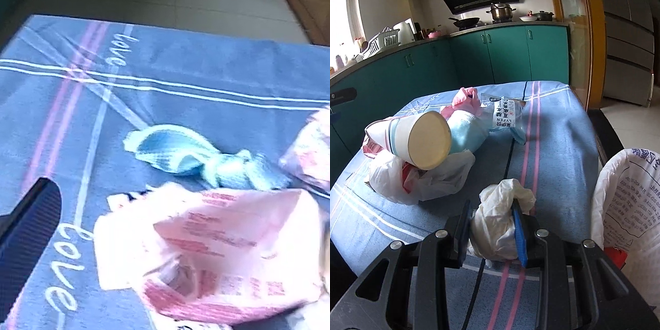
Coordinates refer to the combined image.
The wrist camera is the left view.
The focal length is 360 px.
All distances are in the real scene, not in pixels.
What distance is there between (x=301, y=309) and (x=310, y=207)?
6.6 cm

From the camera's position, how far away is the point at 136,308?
22.4cm

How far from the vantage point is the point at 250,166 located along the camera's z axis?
261 mm

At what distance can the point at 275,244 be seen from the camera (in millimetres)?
209

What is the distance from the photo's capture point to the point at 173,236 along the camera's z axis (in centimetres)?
18.4

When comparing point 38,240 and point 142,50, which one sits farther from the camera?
point 142,50

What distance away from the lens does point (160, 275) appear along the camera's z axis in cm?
17.6

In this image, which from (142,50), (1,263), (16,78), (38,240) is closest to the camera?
(1,263)

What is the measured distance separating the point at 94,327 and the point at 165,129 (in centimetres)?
17.2

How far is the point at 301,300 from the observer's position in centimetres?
18.5

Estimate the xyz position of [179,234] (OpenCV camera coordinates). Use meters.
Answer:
(0.007, 0.037, 0.187)

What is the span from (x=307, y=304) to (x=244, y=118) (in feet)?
0.683

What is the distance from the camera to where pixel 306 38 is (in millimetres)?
1442

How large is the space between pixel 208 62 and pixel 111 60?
0.367ft

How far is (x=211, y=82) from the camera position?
14.81 inches

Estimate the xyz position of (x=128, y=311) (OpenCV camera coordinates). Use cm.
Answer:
(-2.6, 9.8, 22.2)

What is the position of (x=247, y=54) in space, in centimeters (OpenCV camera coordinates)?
(10.2, -13.4, 41.6)

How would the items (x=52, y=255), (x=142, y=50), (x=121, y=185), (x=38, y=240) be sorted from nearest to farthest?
1. (x=38, y=240)
2. (x=52, y=255)
3. (x=121, y=185)
4. (x=142, y=50)

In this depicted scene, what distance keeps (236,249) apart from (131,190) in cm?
10.6

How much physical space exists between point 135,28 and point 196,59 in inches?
3.77

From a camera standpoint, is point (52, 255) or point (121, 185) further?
point (121, 185)

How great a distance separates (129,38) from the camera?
0.415 metres
